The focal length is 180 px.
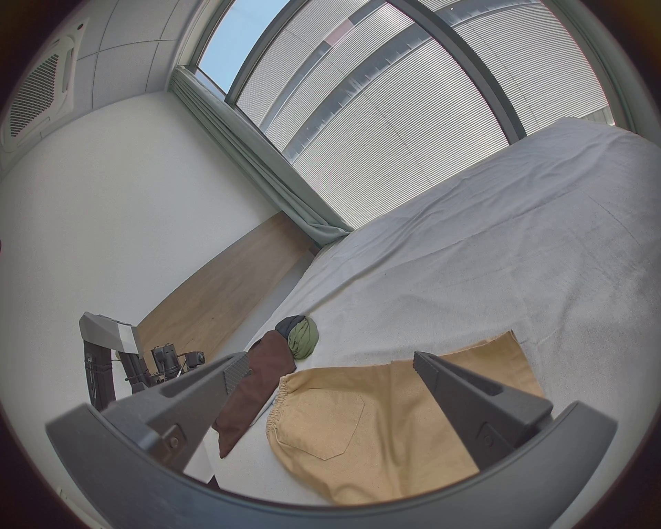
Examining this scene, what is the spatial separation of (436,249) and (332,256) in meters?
0.723

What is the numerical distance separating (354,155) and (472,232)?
3.116ft

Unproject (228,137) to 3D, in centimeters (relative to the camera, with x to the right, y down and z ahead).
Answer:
(-80.7, -101.7, 111.8)

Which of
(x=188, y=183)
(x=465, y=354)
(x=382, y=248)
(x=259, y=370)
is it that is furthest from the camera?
(x=188, y=183)

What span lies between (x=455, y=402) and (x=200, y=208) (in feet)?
4.575

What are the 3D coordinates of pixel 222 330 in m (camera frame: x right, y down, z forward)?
(-0.575, 0.351, 0.838)

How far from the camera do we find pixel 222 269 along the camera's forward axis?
96.5 cm

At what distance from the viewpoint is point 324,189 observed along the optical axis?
4.166 ft

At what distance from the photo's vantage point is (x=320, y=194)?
1.304 metres

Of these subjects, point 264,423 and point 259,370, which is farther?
point 259,370

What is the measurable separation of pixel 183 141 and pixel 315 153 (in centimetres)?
115.0

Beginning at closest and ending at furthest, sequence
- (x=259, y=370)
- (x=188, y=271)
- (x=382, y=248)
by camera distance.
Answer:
(x=259, y=370)
(x=382, y=248)
(x=188, y=271)

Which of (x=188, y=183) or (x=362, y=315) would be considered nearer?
(x=362, y=315)

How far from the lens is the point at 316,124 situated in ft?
3.349

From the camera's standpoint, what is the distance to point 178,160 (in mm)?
968

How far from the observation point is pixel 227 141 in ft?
3.792

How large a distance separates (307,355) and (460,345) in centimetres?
39.2

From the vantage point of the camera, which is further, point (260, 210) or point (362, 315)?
point (260, 210)

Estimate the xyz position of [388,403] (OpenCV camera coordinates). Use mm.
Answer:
(89, 209, 220)

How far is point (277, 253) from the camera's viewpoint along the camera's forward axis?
1251mm

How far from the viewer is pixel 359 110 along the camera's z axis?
88.2 centimetres

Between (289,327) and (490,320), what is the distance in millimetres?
563

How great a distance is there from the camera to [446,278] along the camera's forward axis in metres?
0.346
